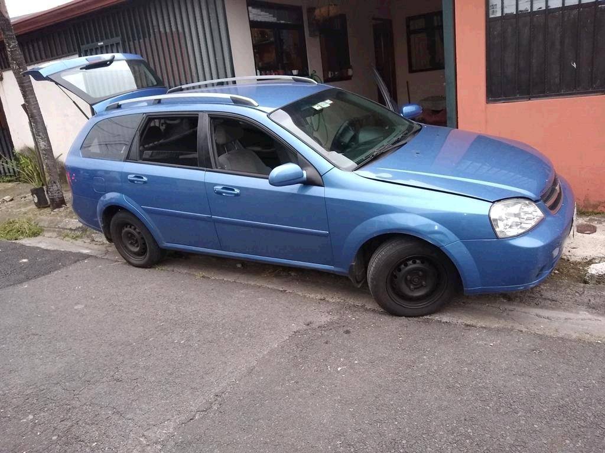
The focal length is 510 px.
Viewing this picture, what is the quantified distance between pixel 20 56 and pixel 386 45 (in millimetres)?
7535

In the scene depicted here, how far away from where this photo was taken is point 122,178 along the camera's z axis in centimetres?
512

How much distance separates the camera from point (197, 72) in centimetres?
843

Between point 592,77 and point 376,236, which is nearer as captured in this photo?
point 376,236

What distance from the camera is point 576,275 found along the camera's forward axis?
4.16m

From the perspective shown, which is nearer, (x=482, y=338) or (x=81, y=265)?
(x=482, y=338)

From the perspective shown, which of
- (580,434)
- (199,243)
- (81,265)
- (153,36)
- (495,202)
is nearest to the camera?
(580,434)

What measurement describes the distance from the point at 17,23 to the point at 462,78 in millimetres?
8495

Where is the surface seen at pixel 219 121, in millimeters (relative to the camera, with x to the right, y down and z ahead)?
(-737, -931, 4555)

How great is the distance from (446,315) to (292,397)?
1410 millimetres

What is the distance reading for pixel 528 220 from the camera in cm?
342

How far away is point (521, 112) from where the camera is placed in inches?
221

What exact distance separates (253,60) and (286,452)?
274 inches

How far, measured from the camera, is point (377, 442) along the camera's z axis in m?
2.70

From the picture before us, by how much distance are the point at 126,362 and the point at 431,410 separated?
2.20m

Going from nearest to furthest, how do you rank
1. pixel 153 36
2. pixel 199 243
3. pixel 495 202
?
pixel 495 202 → pixel 199 243 → pixel 153 36

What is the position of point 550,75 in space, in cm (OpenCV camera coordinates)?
(264, -161, 546)

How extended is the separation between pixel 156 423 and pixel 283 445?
82 cm

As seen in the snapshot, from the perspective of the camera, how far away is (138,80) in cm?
767

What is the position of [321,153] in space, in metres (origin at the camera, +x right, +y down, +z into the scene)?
(0.15, -0.57, 4.00)

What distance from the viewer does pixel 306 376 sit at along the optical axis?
131 inches

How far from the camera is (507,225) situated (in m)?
3.38

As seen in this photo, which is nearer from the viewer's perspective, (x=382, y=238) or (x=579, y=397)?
(x=579, y=397)
